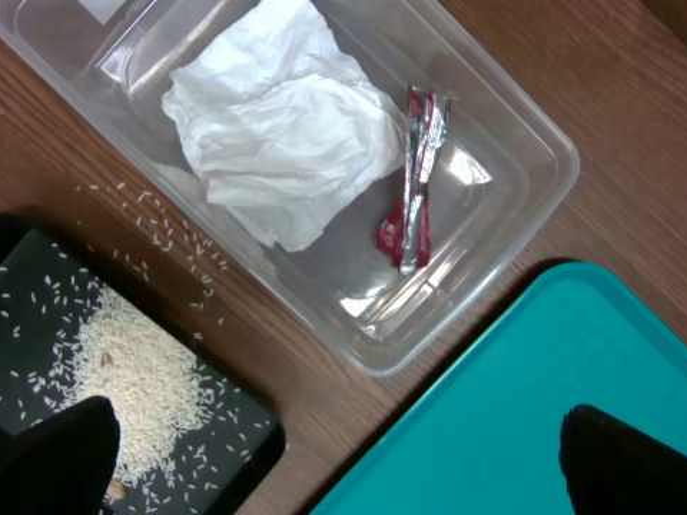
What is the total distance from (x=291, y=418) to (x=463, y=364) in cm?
14.6

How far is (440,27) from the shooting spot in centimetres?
26.9

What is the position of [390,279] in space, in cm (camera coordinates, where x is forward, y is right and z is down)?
(37.2, 3.7, 1.8)

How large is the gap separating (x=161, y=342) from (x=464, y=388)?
245 millimetres

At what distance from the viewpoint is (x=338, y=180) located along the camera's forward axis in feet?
1.09

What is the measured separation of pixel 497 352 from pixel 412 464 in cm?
11.5

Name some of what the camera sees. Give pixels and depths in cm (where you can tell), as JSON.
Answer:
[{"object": "clear tub", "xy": [520, 136]}, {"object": "napkin", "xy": [276, 129], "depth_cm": 32.9}]

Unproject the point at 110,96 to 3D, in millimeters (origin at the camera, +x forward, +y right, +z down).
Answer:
(353, -177, -123)

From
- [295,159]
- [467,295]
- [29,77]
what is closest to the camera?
[467,295]

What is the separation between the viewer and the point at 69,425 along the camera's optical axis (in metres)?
0.08

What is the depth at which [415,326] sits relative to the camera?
375mm

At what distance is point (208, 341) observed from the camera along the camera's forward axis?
36.9 centimetres

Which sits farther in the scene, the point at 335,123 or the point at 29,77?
the point at 29,77

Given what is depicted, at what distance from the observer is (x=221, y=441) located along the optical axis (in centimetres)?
36.9

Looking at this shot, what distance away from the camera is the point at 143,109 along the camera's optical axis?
0.36m

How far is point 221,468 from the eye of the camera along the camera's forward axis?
0.37m

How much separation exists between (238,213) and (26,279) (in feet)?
0.59
